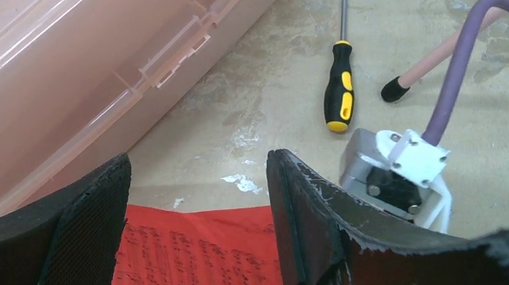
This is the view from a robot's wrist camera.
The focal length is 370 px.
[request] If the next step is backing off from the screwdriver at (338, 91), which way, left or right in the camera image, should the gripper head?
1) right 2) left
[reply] 2
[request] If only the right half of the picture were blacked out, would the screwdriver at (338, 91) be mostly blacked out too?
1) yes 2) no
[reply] 1
